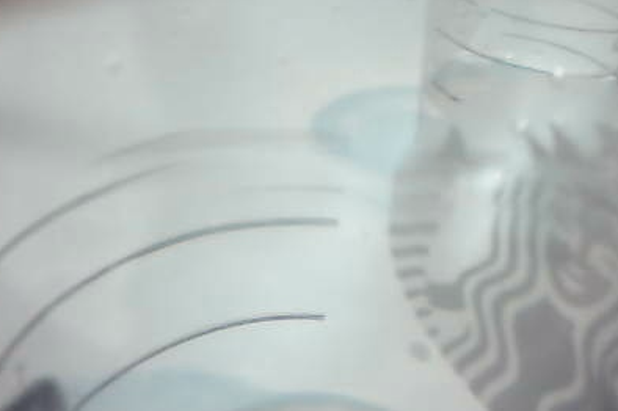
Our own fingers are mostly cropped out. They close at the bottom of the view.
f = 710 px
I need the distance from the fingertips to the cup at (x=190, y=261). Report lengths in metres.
0.130 m, roughly.
